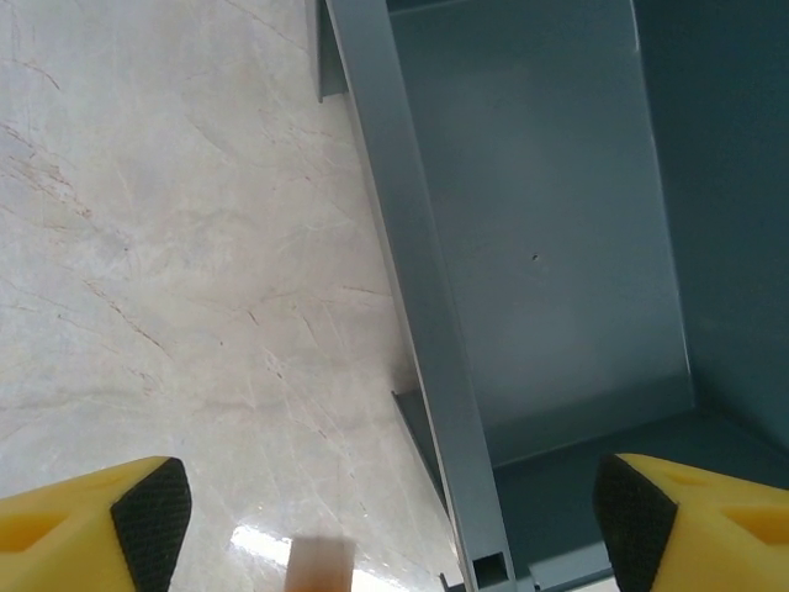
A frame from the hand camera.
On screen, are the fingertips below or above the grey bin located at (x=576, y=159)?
below
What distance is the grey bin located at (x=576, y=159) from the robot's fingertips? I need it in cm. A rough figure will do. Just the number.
17
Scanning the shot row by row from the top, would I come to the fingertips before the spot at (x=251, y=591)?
yes
